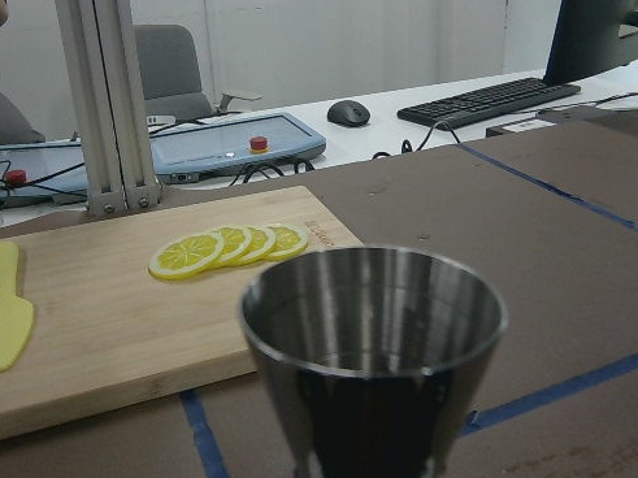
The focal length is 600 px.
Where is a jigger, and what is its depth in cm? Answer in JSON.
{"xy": [372, 340], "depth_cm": 13.5}
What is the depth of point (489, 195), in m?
0.604
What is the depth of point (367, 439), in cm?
9.5
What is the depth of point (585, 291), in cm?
43.2
